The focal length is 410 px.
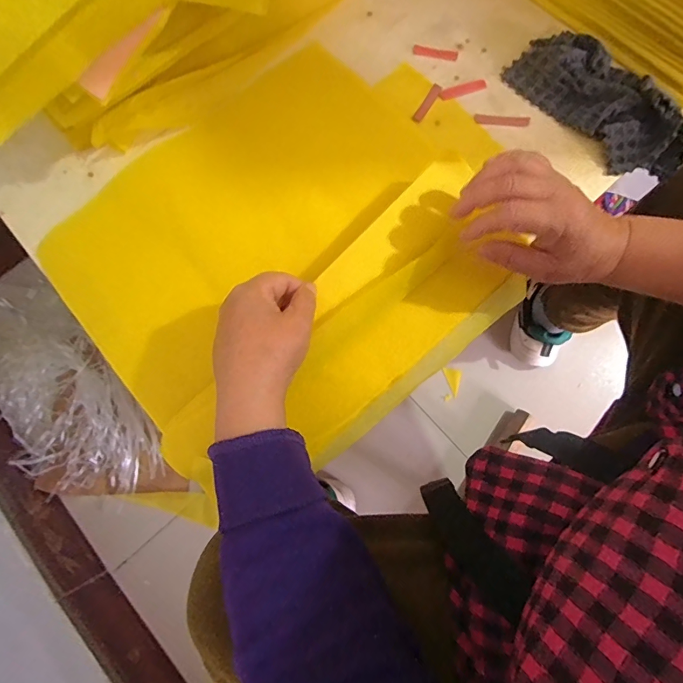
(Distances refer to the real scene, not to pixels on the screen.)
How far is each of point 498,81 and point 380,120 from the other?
0.14 m

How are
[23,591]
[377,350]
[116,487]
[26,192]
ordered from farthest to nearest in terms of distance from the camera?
[116,487] > [23,591] > [26,192] > [377,350]

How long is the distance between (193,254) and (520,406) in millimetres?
641

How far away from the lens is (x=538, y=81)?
1.358 ft

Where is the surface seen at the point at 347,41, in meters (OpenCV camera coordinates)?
(0.007, -0.327, 0.445)

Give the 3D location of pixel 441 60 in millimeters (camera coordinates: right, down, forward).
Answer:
(106, -298, 434)

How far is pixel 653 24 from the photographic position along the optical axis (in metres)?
0.39

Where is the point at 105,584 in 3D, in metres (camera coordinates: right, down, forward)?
(-0.402, 0.414, 0.698)

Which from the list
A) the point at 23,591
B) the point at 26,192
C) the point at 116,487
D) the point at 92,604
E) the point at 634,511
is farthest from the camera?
the point at 116,487

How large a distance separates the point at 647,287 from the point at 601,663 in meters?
0.26

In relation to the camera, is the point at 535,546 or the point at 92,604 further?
the point at 92,604

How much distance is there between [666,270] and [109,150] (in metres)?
0.51

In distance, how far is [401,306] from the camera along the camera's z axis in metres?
0.37

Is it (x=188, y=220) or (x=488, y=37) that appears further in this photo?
(x=488, y=37)

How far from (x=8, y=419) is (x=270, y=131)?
0.75 meters

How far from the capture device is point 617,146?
39.6 centimetres

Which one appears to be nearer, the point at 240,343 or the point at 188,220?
the point at 240,343

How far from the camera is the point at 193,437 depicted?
0.32m

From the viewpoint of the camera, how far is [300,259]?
38.0 centimetres

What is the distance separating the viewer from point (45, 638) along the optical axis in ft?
1.80

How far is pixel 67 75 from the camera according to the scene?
296mm

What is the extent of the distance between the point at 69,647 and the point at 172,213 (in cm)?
61.1

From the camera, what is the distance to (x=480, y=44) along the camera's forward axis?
1.433ft
